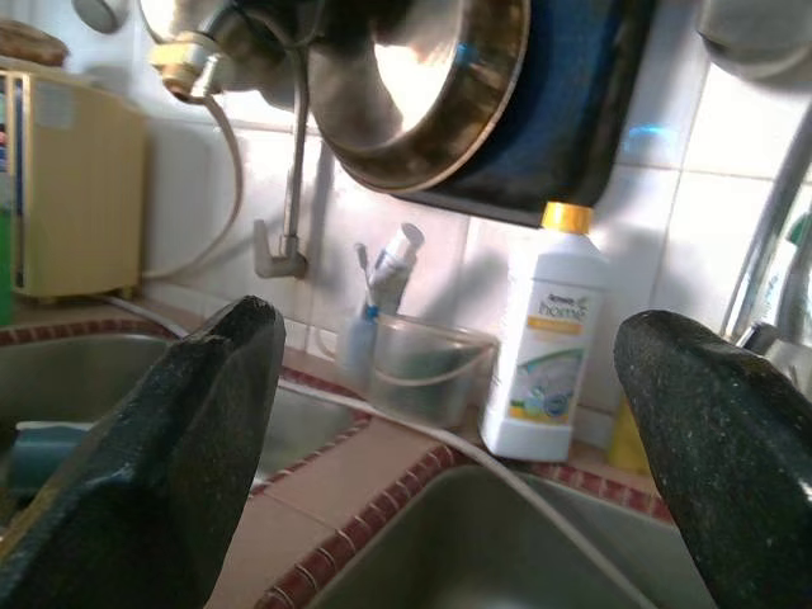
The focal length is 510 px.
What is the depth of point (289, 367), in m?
0.60
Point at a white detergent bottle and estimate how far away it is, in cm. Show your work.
Location: (556, 275)
Edges: (525, 458), (570, 204)
Size in the image = √((570 − 525)² + (458 − 204)²) = 258 px
Real size ≈ 22.5 cm
Distance = focal length × real size / size in the image = 510 × 22.5 / 258 = 44.5 cm
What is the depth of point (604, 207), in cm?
49.3
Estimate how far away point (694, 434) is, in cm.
7.6
